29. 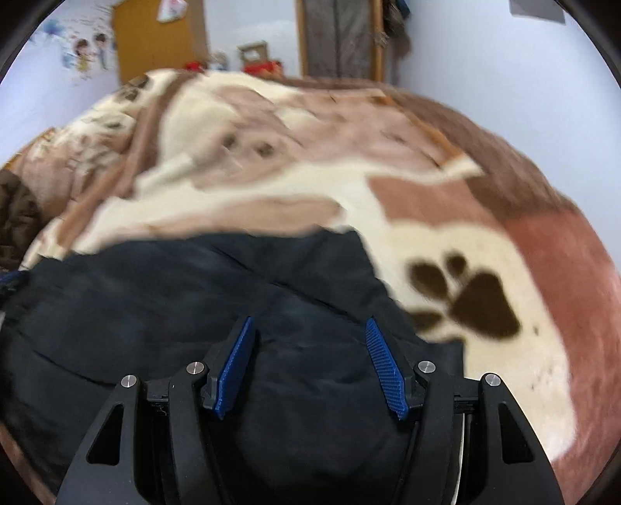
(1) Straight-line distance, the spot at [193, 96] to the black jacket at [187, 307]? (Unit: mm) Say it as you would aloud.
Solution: Five hundred fifty-five millimetres.
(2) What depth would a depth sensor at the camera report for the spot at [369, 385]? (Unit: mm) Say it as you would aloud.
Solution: Ninety-four millimetres.
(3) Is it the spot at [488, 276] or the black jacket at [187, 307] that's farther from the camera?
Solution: The spot at [488, 276].
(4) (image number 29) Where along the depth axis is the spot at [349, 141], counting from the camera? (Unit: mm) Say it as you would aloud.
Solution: Four hundred twenty-one millimetres.
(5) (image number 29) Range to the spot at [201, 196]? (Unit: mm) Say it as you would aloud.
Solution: Three hundred forty-six millimetres.
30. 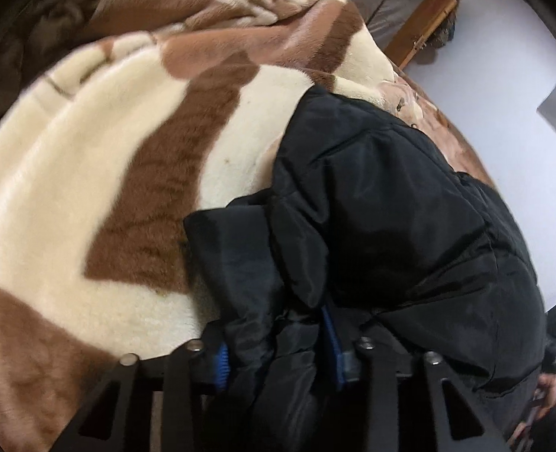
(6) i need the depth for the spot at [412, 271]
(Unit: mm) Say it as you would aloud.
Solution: One hundred one millimetres.
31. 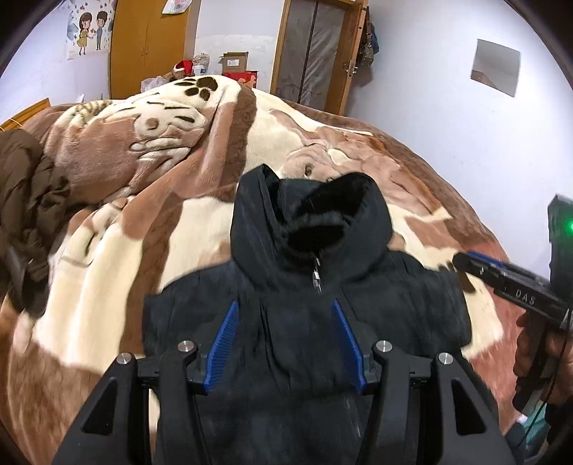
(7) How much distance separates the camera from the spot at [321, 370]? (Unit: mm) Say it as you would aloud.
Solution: Two hundred fifteen millimetres.
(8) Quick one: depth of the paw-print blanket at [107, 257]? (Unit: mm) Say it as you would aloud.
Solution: Three hundred one millimetres.
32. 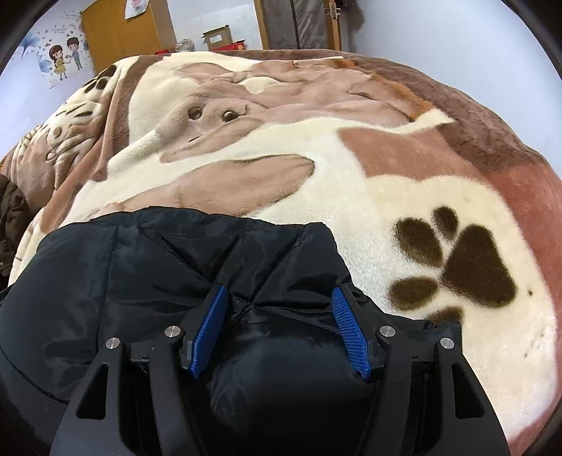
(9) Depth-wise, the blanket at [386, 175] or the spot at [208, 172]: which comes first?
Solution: The blanket at [386, 175].
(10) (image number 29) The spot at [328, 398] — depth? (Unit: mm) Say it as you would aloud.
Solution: Ninety-one millimetres.
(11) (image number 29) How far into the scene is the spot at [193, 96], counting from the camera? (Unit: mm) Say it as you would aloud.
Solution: Four hundred twenty millimetres.
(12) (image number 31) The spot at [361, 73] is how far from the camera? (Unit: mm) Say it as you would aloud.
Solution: One thousand eight hundred fifty-three millimetres.
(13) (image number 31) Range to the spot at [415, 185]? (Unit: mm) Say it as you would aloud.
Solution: Six hundred twenty-five millimetres.
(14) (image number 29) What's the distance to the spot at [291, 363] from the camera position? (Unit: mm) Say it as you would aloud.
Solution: One hundred four millimetres.
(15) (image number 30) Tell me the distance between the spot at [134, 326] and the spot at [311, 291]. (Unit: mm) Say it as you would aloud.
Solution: Ninety millimetres.
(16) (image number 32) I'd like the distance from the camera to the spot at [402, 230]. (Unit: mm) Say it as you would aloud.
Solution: One hundred forty-six millimetres.
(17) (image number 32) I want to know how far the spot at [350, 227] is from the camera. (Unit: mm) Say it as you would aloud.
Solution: One hundred fifty-eight millimetres.
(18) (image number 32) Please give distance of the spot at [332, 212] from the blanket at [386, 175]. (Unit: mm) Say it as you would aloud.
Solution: Seventy-four millimetres.
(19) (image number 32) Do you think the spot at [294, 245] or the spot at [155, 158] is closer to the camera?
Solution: The spot at [294, 245].
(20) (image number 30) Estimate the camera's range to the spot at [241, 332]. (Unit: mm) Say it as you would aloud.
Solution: Eighty-six millimetres.
